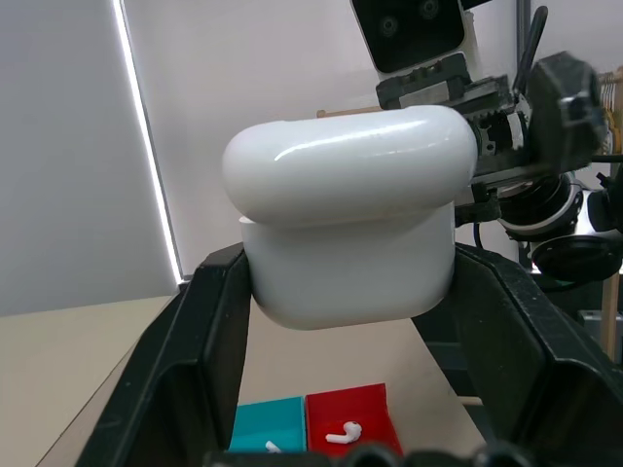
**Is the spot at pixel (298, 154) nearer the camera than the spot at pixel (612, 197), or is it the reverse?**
The spot at pixel (298, 154).

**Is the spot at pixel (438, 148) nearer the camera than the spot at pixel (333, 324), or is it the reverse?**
The spot at pixel (438, 148).

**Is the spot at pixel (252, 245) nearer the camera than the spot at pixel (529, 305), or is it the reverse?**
The spot at pixel (529, 305).

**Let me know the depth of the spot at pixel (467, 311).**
8.8 cm.

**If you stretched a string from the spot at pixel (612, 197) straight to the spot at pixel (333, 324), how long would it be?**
28.2 cm.

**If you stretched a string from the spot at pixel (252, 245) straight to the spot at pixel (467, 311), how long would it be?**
5.2 cm.

